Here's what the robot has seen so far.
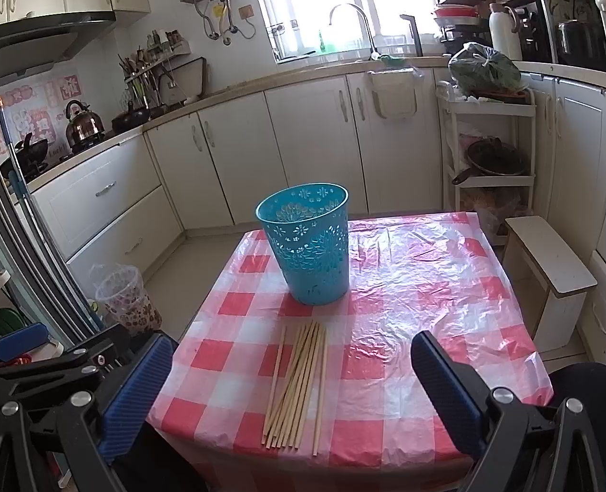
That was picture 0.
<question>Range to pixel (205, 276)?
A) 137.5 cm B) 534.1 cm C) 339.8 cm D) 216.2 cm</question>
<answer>A</answer>
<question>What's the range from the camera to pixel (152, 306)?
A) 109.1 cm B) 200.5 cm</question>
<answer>A</answer>
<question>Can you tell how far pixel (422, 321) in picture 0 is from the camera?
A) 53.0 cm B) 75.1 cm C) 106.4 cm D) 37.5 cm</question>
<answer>D</answer>
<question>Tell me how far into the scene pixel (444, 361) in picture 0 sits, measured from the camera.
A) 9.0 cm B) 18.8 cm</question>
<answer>A</answer>
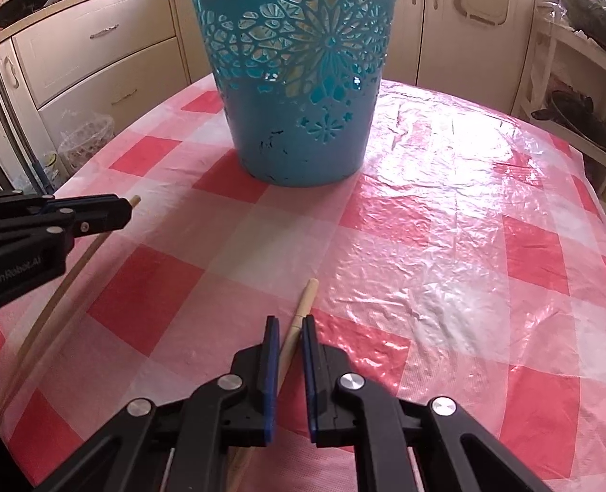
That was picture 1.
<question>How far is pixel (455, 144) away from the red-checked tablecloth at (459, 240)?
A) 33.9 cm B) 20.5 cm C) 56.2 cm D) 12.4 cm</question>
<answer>D</answer>
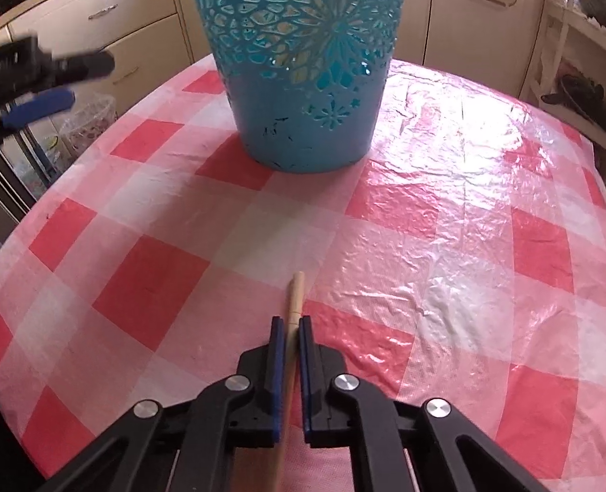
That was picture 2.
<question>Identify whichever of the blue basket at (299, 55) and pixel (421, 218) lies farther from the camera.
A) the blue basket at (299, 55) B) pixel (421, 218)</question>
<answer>B</answer>
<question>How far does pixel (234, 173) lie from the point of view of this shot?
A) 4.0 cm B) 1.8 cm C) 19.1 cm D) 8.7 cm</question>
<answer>C</answer>
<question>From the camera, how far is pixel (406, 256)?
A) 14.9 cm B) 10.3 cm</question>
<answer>A</answer>
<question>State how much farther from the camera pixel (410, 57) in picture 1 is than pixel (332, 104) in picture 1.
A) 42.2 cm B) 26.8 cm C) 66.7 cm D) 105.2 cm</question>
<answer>C</answer>
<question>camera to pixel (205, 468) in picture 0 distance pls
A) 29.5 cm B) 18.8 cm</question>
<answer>A</answer>
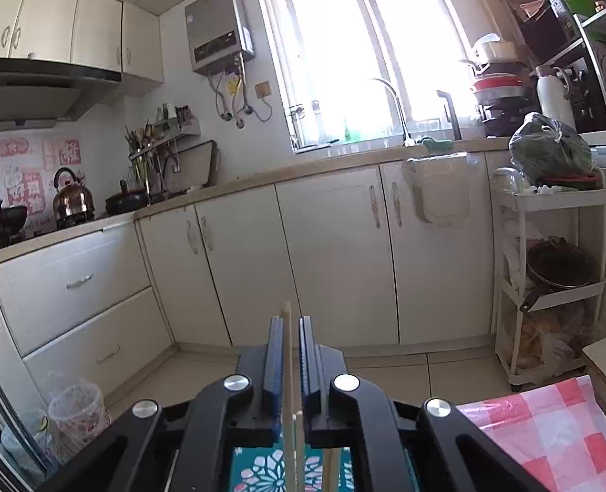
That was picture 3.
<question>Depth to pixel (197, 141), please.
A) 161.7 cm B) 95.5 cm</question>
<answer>A</answer>
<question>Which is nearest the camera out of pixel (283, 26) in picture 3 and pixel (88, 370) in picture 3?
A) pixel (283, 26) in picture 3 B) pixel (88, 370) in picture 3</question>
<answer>B</answer>
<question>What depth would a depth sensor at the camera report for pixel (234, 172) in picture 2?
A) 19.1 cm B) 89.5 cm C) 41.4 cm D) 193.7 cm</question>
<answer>A</answer>
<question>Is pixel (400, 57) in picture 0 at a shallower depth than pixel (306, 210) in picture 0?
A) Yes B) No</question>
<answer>B</answer>
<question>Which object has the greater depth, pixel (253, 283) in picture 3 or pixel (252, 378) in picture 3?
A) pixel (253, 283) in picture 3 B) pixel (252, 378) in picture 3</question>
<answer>A</answer>
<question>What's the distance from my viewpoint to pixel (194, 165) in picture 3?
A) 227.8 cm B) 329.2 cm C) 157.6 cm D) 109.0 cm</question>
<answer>C</answer>
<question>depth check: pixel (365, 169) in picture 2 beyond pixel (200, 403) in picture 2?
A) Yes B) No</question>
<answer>A</answer>
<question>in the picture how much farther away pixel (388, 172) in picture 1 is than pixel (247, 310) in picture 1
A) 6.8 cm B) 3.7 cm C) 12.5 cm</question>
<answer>A</answer>
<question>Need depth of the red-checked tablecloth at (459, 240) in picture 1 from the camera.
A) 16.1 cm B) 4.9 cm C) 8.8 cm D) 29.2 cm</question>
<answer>A</answer>
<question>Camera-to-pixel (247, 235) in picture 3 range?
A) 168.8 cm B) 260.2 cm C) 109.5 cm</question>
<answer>C</answer>
